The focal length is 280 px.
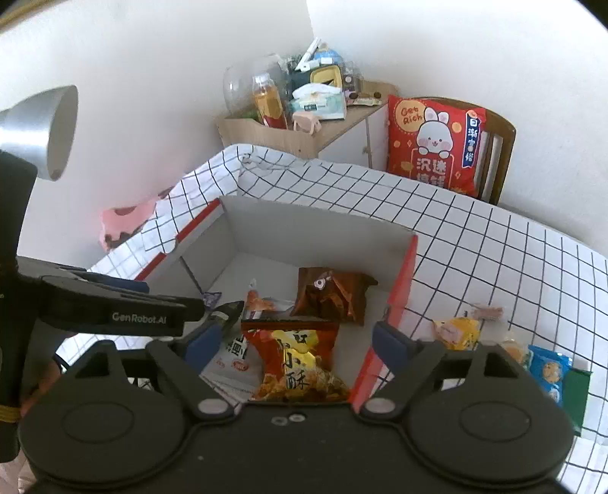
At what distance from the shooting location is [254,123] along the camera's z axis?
2.159 feet

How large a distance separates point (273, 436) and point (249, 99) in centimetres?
79.5

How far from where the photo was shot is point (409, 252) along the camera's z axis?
0.252 m

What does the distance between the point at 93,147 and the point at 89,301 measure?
621 mm

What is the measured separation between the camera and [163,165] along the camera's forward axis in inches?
26.38

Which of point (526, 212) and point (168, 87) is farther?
point (526, 212)

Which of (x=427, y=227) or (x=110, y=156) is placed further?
(x=110, y=156)

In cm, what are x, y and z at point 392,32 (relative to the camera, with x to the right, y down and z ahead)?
(33.9, -82.2, 73.9)

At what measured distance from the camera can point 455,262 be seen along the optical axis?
357 millimetres

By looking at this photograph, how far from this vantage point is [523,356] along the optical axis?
215mm

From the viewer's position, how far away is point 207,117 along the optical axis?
2.353 ft

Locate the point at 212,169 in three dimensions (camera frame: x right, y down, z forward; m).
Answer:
(-0.202, -0.208, 0.614)

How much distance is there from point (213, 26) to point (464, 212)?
82.1cm

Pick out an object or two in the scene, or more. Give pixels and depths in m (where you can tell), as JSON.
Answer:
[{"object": "checked tablecloth", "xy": [494, 258], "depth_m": 0.344}, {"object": "blue packet", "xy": [549, 371]}, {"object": "red-and-yellow snack bag", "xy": [296, 361], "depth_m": 0.241}, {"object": "brown bag", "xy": [331, 295], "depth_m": 0.310}]

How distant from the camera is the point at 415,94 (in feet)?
2.868

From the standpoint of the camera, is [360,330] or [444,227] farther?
[444,227]

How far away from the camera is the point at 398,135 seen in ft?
2.873

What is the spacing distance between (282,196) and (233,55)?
548 mm
